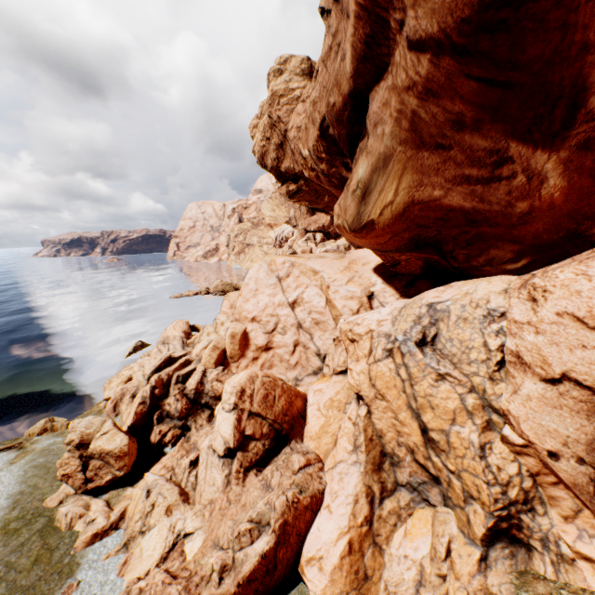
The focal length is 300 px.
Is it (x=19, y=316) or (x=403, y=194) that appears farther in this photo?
(x=19, y=316)

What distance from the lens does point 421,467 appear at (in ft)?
33.9

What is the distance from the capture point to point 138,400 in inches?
666

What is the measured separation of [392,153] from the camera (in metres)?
8.87

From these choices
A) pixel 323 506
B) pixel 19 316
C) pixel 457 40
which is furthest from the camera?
pixel 19 316

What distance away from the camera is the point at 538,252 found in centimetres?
846

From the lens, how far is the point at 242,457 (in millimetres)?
11945

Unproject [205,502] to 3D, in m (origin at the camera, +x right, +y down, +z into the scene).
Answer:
(-3.73, 8.34, 12.10)

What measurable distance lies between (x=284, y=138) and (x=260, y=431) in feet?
137

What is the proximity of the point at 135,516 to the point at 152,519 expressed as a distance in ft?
2.64

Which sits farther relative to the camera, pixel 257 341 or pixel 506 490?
pixel 257 341

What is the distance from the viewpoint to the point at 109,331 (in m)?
40.2

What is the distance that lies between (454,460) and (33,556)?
51.2 feet

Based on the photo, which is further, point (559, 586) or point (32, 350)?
point (32, 350)

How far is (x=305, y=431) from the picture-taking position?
13672mm

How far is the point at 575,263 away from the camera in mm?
7344

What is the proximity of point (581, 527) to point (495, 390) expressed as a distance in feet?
12.1

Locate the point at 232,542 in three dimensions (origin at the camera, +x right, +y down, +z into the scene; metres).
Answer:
(-2.15, 8.14, 9.88)

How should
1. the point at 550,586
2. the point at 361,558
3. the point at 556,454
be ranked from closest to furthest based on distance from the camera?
the point at 556,454 → the point at 550,586 → the point at 361,558

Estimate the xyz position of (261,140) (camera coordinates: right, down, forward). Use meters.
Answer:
(-5.50, -24.06, 45.69)

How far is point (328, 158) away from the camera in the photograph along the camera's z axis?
13.7 metres

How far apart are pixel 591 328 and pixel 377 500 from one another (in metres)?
8.70

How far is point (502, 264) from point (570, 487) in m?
5.93
